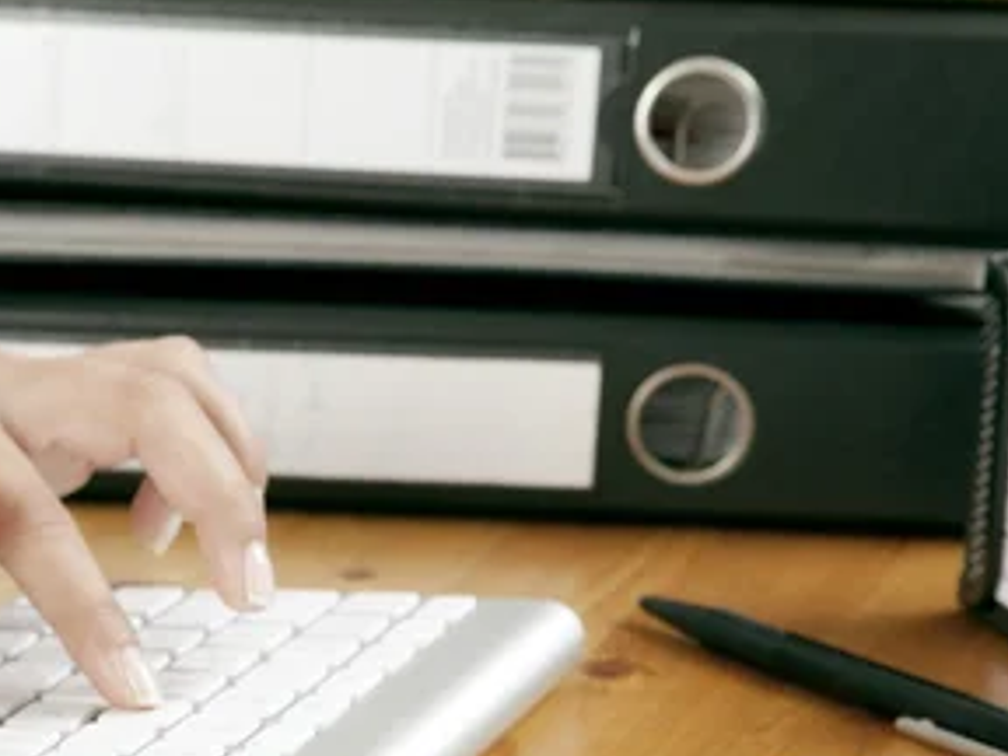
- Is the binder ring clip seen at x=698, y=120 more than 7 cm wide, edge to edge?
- No
